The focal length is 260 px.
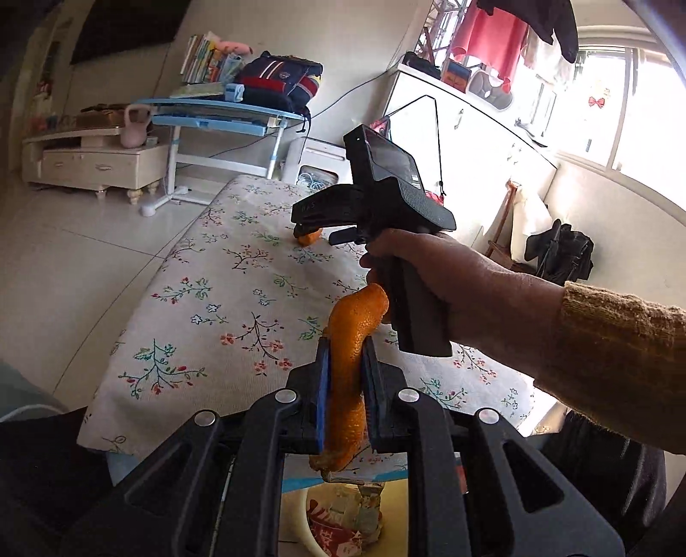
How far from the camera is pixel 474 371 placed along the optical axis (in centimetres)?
23.2

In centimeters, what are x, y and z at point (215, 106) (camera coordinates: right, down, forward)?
(-49.4, -67.7, 79.4)

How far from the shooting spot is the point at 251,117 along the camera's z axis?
0.89m

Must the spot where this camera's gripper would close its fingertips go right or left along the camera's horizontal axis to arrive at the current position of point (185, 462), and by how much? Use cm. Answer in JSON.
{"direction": "left", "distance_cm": 4.5}

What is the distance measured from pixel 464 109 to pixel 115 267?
169.8cm

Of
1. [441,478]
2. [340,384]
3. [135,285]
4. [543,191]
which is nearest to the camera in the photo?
[441,478]

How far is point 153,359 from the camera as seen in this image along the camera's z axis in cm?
13.9

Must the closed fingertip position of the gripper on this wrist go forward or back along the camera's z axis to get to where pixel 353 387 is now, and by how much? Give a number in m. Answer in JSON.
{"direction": "back", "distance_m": 0.025}

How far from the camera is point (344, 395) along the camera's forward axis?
0.10 metres

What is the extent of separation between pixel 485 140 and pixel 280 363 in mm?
1477

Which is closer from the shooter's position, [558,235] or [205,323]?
[205,323]

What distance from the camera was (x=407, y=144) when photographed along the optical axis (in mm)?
1144

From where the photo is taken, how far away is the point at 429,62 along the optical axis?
1.12 meters

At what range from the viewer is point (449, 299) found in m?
0.16

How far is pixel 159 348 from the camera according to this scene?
14.8cm

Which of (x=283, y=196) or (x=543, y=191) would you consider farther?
(x=543, y=191)

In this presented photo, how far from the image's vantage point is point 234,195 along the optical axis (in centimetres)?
40.1

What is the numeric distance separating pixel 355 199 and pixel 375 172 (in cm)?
3.1

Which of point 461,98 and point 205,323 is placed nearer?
point 205,323

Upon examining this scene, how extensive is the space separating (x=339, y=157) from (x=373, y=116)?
369 millimetres

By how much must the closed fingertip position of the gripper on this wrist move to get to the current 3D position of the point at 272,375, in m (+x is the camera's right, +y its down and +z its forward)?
(-0.047, 0.032, 0.038)

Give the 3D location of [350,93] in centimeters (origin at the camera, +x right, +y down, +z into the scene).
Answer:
(4.8, -100.8, 118.5)

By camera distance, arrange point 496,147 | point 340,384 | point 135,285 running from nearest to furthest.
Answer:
point 340,384 < point 135,285 < point 496,147

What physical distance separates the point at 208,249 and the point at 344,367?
0.736ft

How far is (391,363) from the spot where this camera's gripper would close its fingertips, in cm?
10.1

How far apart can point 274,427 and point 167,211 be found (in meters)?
1.43

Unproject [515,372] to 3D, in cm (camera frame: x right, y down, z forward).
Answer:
(20.0, 10.8, 24.3)
